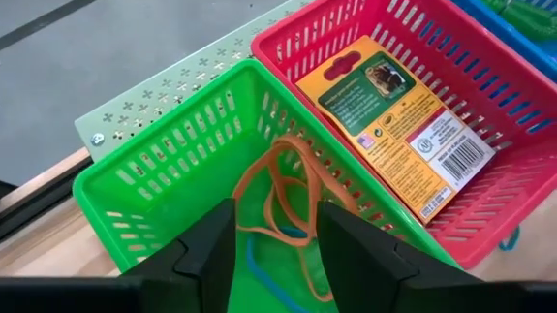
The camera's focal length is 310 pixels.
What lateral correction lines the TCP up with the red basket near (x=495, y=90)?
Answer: right 5.3 inches
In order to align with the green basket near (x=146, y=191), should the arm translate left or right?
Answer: left
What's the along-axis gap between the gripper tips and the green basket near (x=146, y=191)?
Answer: 2.9 inches
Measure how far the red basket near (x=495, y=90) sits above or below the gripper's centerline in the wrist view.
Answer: up 1.3 inches
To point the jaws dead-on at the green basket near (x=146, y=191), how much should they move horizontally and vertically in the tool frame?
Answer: left 2.8 inches, then down 1.0 inches
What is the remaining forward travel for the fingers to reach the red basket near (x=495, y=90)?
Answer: 3.6 inches
